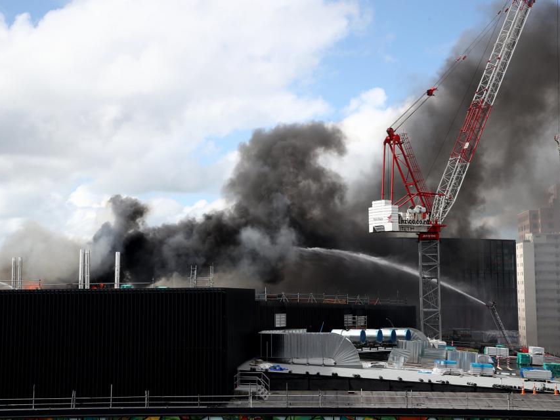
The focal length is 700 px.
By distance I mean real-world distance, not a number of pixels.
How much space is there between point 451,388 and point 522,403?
5.95 meters

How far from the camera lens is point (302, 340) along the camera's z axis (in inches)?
1901

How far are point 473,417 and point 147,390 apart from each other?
18325 millimetres

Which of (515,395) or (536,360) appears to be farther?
(536,360)

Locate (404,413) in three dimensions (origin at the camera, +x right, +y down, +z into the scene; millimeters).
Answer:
(6536, 10654, 36457)

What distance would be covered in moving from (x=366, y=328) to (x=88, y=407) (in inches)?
1585

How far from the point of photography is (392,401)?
38989 mm

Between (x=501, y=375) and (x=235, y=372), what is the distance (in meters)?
17.5

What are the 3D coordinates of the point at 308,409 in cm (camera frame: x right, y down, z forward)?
(149, 1055, 3681)

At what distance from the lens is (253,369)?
4522 centimetres

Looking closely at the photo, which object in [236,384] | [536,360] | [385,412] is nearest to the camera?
[385,412]

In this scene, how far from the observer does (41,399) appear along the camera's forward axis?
40.6 meters

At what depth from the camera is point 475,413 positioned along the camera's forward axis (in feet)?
119

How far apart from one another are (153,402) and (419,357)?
2190cm

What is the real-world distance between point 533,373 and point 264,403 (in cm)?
1829

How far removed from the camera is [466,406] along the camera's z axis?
37.5 metres

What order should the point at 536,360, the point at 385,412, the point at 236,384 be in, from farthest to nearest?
the point at 536,360 → the point at 236,384 → the point at 385,412

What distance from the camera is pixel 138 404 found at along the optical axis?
40.6 m

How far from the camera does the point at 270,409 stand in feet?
121

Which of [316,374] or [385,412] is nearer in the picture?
[385,412]

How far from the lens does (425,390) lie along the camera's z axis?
1722 inches

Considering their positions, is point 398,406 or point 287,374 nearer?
point 398,406

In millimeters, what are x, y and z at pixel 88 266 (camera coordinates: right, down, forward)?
(-13436, 3943, 48800)
